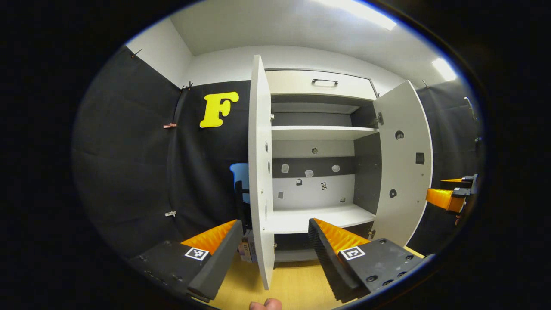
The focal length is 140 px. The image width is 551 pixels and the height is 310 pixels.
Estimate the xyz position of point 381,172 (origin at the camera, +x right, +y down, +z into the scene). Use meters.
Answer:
(0.476, 0.082, 0.477)

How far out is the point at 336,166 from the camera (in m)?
0.765

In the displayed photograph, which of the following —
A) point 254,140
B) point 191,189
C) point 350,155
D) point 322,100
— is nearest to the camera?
point 254,140

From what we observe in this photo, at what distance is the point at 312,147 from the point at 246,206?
619 mm

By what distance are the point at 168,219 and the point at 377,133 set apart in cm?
139.0

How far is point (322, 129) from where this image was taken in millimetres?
489

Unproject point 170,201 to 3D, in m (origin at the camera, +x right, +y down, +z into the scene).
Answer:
(-0.756, 0.370, 0.737)

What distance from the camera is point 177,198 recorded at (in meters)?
0.793

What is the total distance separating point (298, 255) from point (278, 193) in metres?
0.418

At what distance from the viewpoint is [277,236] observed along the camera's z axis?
0.513 metres

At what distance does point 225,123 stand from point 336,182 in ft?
2.811

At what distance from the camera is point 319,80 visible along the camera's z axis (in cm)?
49.0

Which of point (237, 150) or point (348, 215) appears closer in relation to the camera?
point (348, 215)

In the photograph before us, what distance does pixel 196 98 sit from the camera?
890 millimetres

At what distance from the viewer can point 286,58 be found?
40.26 inches

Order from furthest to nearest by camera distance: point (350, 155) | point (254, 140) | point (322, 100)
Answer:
point (350, 155) → point (322, 100) → point (254, 140)

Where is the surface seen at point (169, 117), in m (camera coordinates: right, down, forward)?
(-0.785, -0.334, 0.767)

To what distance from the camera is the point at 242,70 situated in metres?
0.979

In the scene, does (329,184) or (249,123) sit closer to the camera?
(249,123)

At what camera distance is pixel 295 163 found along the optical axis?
0.782 metres

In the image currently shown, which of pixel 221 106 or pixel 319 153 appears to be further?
pixel 221 106

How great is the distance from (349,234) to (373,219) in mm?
597

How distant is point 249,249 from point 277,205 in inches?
13.63
